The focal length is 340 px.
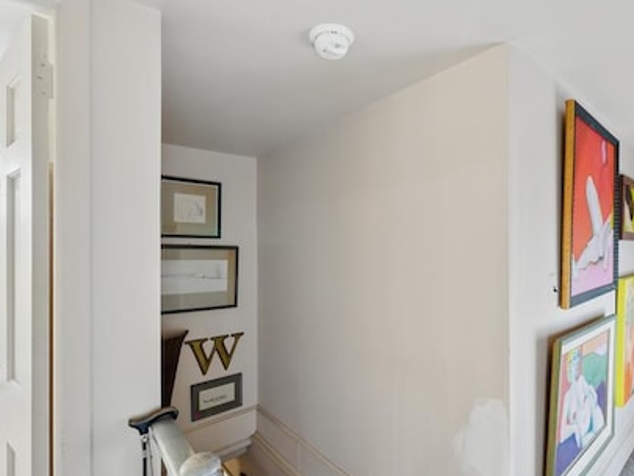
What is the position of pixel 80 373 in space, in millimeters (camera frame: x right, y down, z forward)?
(-542, 322, 890)

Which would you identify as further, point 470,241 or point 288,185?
point 288,185

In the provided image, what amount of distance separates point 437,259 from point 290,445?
5.64 feet

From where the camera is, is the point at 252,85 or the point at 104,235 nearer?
the point at 104,235

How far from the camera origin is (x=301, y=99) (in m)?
1.65

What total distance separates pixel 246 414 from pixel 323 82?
238cm

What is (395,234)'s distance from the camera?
1.51 meters

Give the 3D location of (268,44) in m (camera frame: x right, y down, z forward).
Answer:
(-0.15, -0.65, 1.22)

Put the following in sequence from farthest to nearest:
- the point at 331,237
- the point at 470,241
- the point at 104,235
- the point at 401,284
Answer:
the point at 331,237
the point at 401,284
the point at 470,241
the point at 104,235

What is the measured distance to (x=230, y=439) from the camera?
2610mm

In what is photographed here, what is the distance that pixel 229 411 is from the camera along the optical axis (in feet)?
8.55

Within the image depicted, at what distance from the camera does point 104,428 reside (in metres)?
0.92

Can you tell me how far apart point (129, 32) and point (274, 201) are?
155cm

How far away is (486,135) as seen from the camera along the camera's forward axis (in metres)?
1.14

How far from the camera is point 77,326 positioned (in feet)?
2.93

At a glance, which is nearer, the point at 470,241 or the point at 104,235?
the point at 104,235

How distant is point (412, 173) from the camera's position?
143cm

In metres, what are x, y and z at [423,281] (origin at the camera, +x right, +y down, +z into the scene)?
(0.45, 0.18, 1.37)

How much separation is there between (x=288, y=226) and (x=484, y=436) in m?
1.63

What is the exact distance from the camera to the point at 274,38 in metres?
1.17

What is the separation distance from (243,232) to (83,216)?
180cm

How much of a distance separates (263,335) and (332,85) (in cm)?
187

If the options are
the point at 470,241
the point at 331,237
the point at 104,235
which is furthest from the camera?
the point at 331,237
